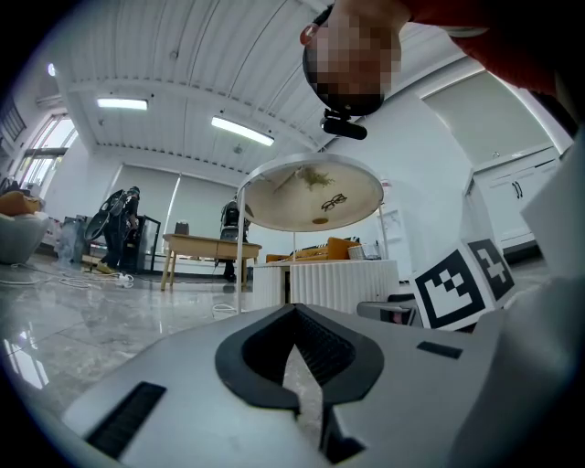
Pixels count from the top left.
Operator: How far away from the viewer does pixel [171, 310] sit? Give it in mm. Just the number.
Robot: 440
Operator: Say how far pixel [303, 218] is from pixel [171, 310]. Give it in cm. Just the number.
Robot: 76.0
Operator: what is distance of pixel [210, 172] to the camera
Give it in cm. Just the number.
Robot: 321.4
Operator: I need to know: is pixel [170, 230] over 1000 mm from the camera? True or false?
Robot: True.
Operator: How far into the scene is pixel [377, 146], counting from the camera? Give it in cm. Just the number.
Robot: 171.0
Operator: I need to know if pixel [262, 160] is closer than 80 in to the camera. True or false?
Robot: False.
